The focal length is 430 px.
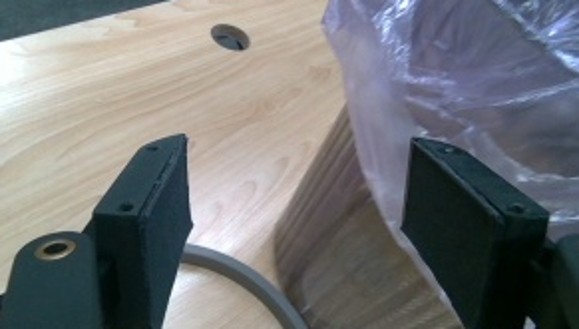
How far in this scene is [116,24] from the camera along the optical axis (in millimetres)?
448

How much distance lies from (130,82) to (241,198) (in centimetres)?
15.9

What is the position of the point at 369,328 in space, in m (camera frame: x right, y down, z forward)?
(0.050, 0.104, 0.283)

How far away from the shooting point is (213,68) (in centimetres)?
46.4

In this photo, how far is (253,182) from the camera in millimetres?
390

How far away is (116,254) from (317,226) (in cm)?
22.8

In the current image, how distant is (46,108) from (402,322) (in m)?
0.320

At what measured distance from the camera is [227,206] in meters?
0.365

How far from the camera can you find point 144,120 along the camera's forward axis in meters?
0.385

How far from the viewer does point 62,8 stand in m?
1.365

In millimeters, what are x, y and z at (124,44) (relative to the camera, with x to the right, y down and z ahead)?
(-172, -124, 434)

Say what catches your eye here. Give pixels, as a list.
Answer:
- bag (514, 56)

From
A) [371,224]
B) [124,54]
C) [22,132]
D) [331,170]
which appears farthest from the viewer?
[124,54]

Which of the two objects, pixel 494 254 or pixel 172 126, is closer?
pixel 494 254

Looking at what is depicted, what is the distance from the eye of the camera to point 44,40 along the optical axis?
396mm

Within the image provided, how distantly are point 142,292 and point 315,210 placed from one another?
225 millimetres

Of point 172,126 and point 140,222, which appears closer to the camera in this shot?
point 140,222

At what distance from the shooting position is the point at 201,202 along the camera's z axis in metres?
0.357
